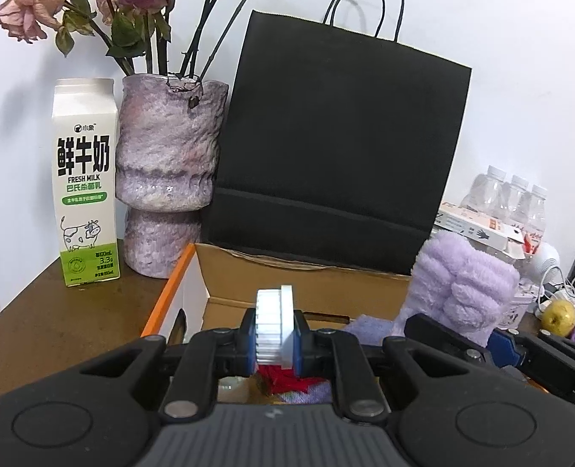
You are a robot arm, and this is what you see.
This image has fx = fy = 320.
depth of point [167, 294]
Report lengths in millimetres.
Answer: 227 mm
which is nearer, point [254, 234] or point [299, 391]
Answer: Point [299, 391]
What's the camera's distance to point [424, 319]? Report lengths in millimetres.
Answer: 147 mm
Estimate the true distance between point [483, 293] and point [299, 391]. Report lengths in millimetres.
Answer: 165 mm
